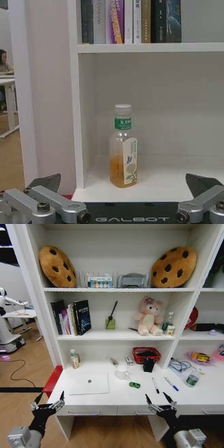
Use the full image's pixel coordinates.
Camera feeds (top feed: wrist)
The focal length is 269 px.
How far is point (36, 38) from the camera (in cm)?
83.1
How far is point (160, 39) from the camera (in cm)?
61.0
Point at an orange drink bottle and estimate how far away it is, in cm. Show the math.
Location: (122, 146)
Edges: (123, 104), (123, 187)
Size in pixels = 187 − 104 = 83 px
Real size ≈ 20.5 cm
Distance from the camera = focal length × real size ÷ size in pixels = 269 × 20.5 ÷ 83 = 66.4 cm
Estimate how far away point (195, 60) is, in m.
0.798
